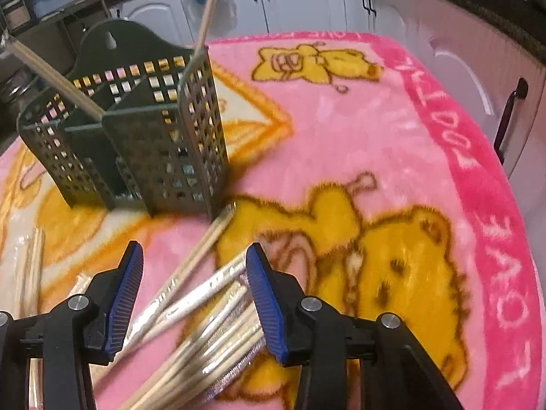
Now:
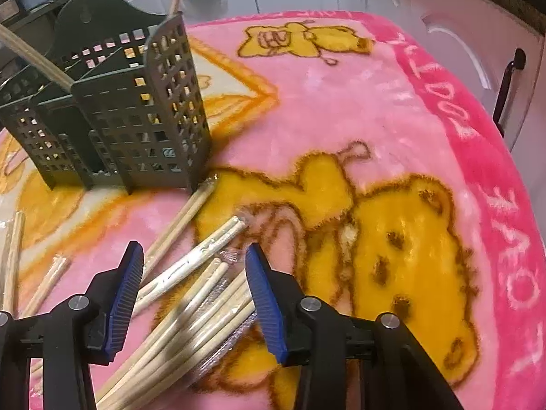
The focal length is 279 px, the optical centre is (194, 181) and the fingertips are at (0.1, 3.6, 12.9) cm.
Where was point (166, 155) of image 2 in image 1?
[189, 183]
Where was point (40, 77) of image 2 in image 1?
[62, 100]
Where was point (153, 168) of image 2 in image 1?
[175, 195]
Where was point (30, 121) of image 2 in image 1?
[53, 143]
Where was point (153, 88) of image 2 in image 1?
[183, 124]
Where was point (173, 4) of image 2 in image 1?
[200, 37]
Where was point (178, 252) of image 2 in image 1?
[201, 275]
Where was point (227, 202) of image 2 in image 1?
[246, 230]
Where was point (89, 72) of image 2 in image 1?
[117, 103]
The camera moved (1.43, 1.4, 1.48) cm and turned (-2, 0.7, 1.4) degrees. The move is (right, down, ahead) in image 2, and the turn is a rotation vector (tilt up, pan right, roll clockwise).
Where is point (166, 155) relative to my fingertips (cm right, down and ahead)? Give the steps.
Match in image 1: (189, 183)
Lens distortion: small
Without the rotation = (189, 183) rotated by (2, -0.7, -1.4) degrees = (186, 173)
Shift in x = 186 - 166 = 20 px
Pixels from centre = 186 - 194 = -8 px
Depth = (focal length × move right - pixels from centre × move ahead) / shift = (279 × 1.43 - (-8) × 1.48) / 20 = (398.97 - (-11.84)) / 20 = 410.81 / 20 = 20.5 cm
Right of the camera = (x - centre x) × depth / focal length = (166 - 194) × 20.5 / 279 = -2.1 cm
Down from the camera = (y - centre y) × depth / focal length = (155 - 181) × 20.5 / 279 = -1.9 cm
From the fingertips = (right, down, depth) - fingertips = (-2.1, -1.9, 20.5) - (0.1, 3.6, 12.9) = (-2.2, -5.5, 7.6) cm
Between the fingers? no
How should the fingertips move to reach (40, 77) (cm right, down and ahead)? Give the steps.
Match in image 1: (62, 100)
Lens distortion: too large to triangulate
Estimated depth ≈ 24.9 cm
Right of the camera ≈ -16.3 cm
Down from the camera ≈ -11.0 cm
From the fingertips = (right, down, depth) - fingertips = (-16.3, -11.0, 24.9) - (0.1, 3.6, 12.9) = (-16.4, -14.6, 12.0) cm
Between the fingers? no
